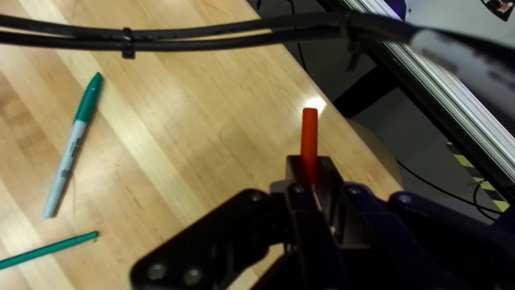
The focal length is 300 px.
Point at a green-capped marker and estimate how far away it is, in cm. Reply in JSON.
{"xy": [73, 145], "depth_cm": 28.4}
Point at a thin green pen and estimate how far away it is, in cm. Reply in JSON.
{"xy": [48, 250], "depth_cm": 26.5}
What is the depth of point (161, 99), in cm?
31.3
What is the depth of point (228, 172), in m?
0.304
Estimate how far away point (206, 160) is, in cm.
30.5
